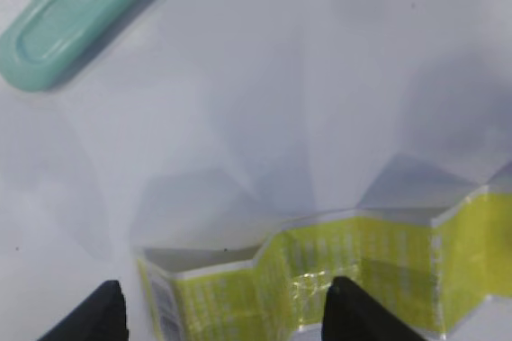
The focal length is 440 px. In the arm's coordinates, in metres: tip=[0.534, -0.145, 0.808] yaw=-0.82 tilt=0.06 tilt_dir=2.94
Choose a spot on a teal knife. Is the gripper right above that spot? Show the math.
Teal knife: at (54, 40)
Where the gripper would land: (221, 291)
Error right in the image ≈ -0.041 m
Error up in the image ≈ 0.063 m
Image right, in the arm's axes = (cos(yaw), sin(yaw)) = (cos(-0.82), sin(-0.82)) = (0.682, -0.731)
Image up, in the arm's axes = (-sin(yaw), cos(yaw)) = (0.731, 0.682)
Move = error right × image right + error up × image up = -0.041 × (0.682, -0.731) + 0.063 × (0.731, 0.682) = (0.018, 0.073) m
Target = tip + move = (0.534, -0.145) + (0.018, 0.073) = (0.552, -0.072) m
Distance to move = √(0.018² + 0.073²) = 0.075 m
Lined up (within 0.02 m)? 0.075 ≥ 0.02, so no
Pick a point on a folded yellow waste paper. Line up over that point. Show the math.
Folded yellow waste paper: at (314, 288)
Where the gripper would land: (221, 291)
Error right in the image ≈ 0.028 m
Error up in the image ≈ -0.007 m
Image right, in the arm's axes = (cos(yaw), sin(yaw)) = (cos(-0.82), sin(-0.82)) = (0.682, -0.731)
Image up, in the arm's axes = (-sin(yaw), cos(yaw)) = (0.731, 0.682)
Move = error right × image right + error up × image up = 0.028 × (0.682, -0.731) + (-0.007) × (0.731, 0.682) = (0.014, -0.025) m
Target = tip + move = (0.534, -0.145) + (0.014, -0.025) = (0.548, -0.170) m
Distance to move = √(0.014² + (-0.025)²) = 0.029 m
Lined up before the move (within 0.02 m)? 0.029 ≥ 0.02, so no
